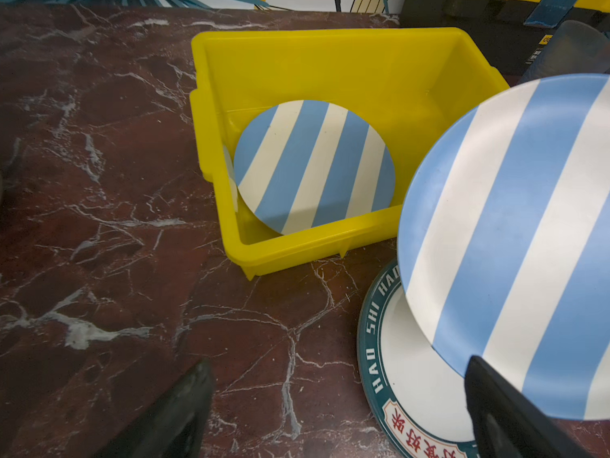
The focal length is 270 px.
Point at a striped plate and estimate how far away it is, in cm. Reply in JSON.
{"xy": [564, 256], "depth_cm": 17.5}
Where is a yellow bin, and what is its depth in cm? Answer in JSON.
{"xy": [410, 79], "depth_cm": 42.9}
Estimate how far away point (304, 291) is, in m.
0.293
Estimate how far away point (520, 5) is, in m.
0.401
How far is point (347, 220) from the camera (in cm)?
22.8
